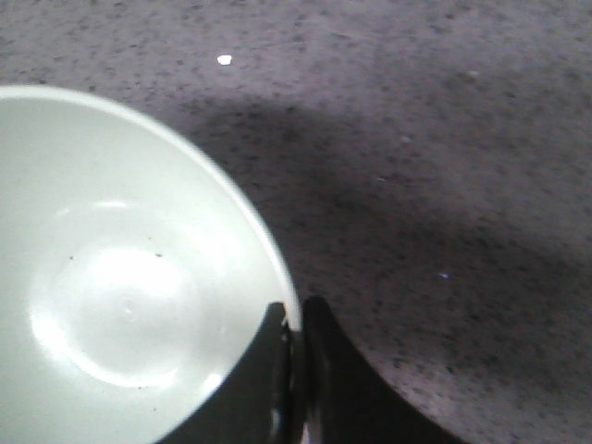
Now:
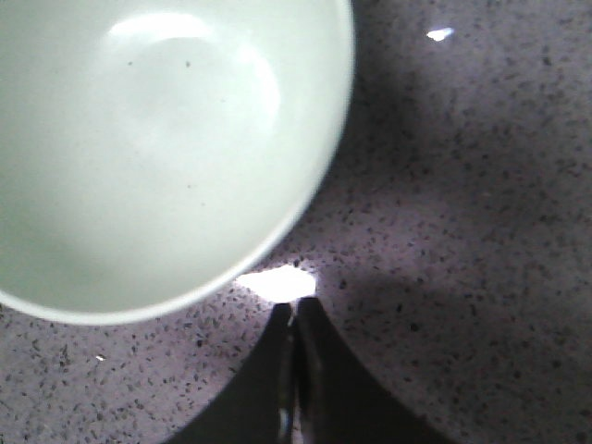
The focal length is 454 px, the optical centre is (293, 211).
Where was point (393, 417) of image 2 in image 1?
on the gripper
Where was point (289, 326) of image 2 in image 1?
on the gripper
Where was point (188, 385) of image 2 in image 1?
out of view
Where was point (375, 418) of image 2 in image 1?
on the gripper
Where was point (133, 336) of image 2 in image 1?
out of view
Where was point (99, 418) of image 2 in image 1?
out of view
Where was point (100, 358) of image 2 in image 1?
out of view
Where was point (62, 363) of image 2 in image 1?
out of view
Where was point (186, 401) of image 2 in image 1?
out of view
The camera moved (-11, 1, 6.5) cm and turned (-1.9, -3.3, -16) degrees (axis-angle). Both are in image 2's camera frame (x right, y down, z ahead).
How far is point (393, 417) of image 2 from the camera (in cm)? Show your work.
Match in image 1: it moves with the camera, so can't triangulate
Depth by eye ≈ 6.6 cm
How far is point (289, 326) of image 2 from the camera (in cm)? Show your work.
Match in image 1: it moves with the camera, so can't triangulate
Depth by eye ≈ 9.8 cm
